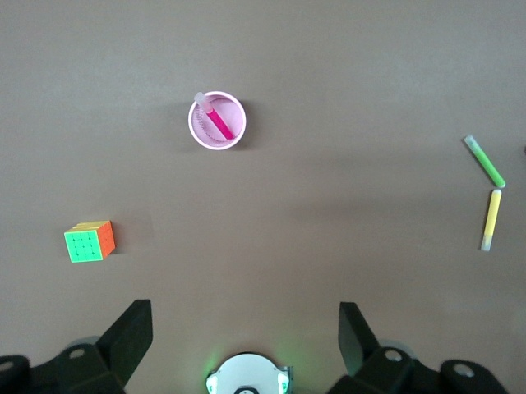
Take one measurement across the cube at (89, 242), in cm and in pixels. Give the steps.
Actual size ~ 7.4 cm
Edges: (87, 223), (92, 261)
Size in the image = sqrt((92 - 87)**2 + (261 - 223)**2) = 38 px
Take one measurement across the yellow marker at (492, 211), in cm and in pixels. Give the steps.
Actual size ~ 13.6 cm
Edges: (485, 250), (497, 188)
Size in the image = sqrt((497 - 485)**2 + (250 - 188)**2) = 63 px
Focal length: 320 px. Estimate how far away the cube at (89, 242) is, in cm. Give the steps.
Distance from the camera = focal length * actual size / size in the image = 320 * 7.4 / 38 = 62.3 cm
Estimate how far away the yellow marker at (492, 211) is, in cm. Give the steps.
Distance from the camera = focal length * actual size / size in the image = 320 * 13.6 / 63 = 69.1 cm
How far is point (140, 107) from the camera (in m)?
0.58
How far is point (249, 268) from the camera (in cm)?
67.1
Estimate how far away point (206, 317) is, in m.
0.70
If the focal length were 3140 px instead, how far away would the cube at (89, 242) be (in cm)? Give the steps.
Distance from the camera = focal length * actual size / size in the image = 3140 * 7.4 / 38 = 611.5 cm
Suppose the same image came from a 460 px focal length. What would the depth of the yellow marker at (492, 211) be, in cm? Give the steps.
Distance from the camera = focal length * actual size / size in the image = 460 * 13.6 / 63 = 99.3 cm
